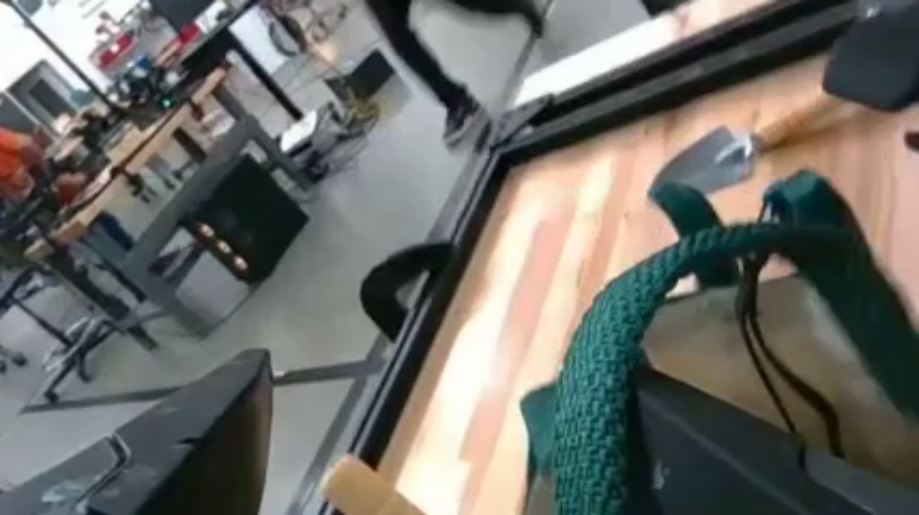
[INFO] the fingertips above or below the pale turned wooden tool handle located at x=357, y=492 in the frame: Above.
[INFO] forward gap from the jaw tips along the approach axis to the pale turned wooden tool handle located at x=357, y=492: 0.09 m.
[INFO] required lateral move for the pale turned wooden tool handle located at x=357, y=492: Left.
